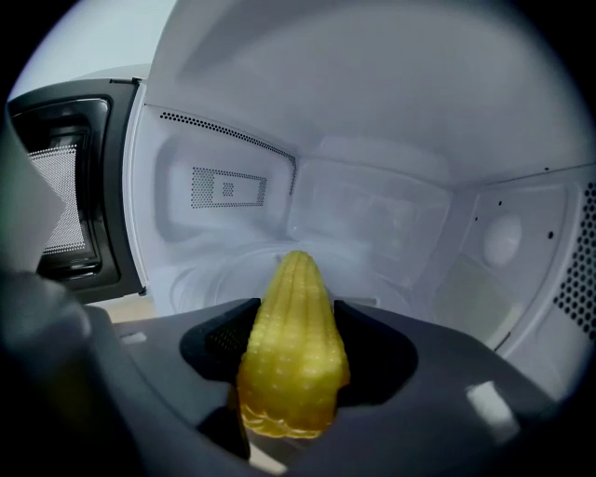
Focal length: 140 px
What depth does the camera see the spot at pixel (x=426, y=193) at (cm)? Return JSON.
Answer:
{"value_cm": 16}
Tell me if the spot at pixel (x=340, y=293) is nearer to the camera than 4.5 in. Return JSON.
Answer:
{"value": false}
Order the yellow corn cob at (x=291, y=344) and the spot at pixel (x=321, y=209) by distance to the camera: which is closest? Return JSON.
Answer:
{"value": "yellow corn cob at (x=291, y=344)"}
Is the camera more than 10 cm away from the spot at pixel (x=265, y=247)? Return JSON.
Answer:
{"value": true}
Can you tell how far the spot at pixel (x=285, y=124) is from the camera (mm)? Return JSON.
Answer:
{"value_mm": 155}
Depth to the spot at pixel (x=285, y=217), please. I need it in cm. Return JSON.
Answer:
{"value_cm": 32}
